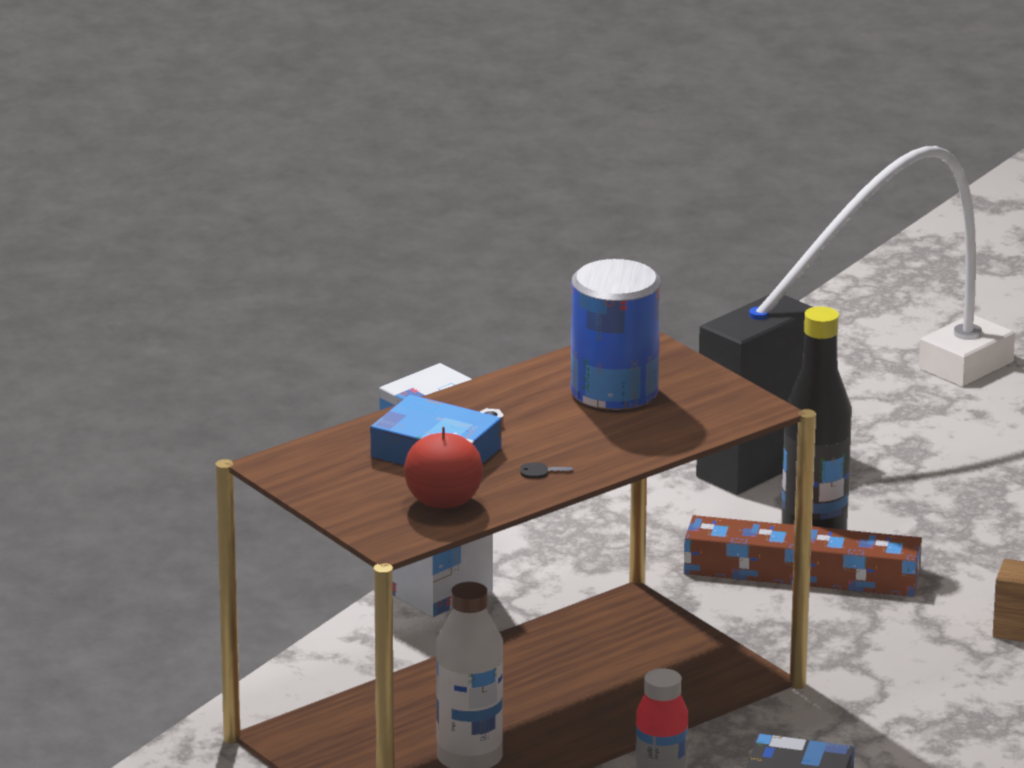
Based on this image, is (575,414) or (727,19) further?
(727,19)

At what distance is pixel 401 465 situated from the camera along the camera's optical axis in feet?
12.792

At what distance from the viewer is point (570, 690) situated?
408.2 cm

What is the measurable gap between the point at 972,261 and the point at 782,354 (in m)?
0.285

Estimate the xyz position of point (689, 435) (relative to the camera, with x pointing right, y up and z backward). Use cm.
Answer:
(14.7, -4.3, -394.8)

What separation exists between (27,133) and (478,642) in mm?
3314

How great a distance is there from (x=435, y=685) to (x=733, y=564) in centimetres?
33.0

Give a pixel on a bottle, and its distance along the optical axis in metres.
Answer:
[469, 682], 3.925 metres

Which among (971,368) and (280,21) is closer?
(971,368)

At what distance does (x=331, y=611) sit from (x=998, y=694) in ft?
6.053

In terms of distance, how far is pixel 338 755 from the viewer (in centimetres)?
398.6

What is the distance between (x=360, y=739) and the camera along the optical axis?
13.152ft

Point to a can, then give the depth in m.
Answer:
(615, 335), 3.949 m

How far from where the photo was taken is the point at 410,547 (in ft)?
12.385

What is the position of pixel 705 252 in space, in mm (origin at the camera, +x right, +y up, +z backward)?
(274, 186, -6739)

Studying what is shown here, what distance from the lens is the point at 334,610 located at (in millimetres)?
5823

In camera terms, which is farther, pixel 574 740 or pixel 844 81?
pixel 844 81

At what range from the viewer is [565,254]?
22.086 ft

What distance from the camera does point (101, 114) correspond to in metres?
7.166
